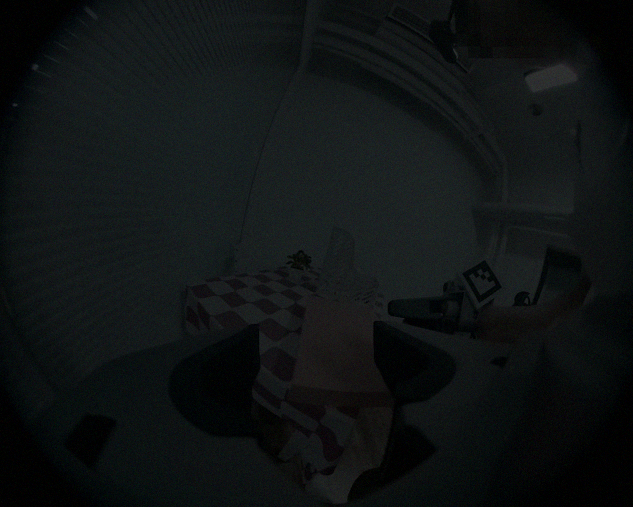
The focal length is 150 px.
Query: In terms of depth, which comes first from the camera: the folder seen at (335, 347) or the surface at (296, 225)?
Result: The folder seen at (335, 347)
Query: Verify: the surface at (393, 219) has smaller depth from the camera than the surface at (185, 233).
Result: No
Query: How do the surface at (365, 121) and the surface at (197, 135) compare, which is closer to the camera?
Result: The surface at (197, 135)
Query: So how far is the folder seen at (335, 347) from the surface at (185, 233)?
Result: 54.4 cm
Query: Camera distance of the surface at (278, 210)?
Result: 105.0 cm
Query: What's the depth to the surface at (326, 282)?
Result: 65.3 cm
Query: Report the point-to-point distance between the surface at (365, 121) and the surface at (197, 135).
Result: 123.7 cm
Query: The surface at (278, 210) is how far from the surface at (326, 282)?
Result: 68.2 cm
